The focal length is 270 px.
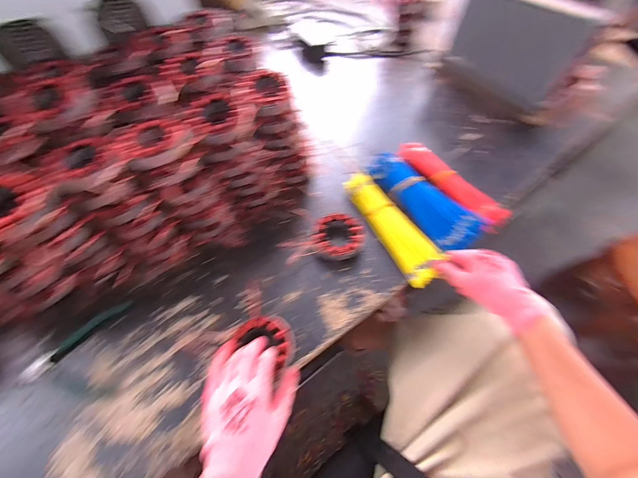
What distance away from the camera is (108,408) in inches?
14.54

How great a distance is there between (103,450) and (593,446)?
577 millimetres

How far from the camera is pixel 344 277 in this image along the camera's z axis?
1.522 feet

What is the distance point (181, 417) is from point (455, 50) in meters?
1.13

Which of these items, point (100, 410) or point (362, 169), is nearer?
point (100, 410)

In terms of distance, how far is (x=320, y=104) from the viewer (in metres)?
0.88

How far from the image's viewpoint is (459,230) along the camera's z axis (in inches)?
18.80

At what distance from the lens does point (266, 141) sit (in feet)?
1.51

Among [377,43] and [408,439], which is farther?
[377,43]

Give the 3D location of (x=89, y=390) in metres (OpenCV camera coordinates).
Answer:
(-0.319, 0.211, 0.382)

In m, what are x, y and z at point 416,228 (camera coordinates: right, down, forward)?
(0.175, -0.019, 0.495)

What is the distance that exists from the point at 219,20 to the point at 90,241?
1.658 feet

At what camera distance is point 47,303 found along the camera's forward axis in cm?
41.0

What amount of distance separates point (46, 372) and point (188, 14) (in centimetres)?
68.8

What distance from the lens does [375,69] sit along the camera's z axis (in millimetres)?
793

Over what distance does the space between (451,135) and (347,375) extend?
31.01 inches

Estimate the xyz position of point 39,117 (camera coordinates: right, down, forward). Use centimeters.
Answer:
(-38.2, -16.6, 37.5)

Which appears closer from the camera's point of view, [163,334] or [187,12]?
[163,334]

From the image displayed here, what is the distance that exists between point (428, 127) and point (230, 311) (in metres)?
0.66

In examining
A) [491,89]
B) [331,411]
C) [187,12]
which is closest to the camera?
[187,12]

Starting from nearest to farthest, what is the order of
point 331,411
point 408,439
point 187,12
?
point 408,439 → point 187,12 → point 331,411

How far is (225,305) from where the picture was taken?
45.4 cm

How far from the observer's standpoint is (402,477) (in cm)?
38.4
